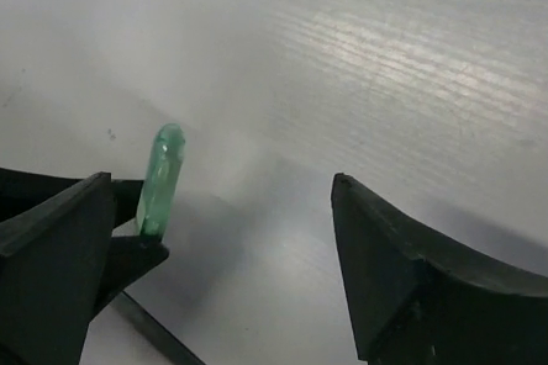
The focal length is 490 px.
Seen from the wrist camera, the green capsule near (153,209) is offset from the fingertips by 1.2 in left.
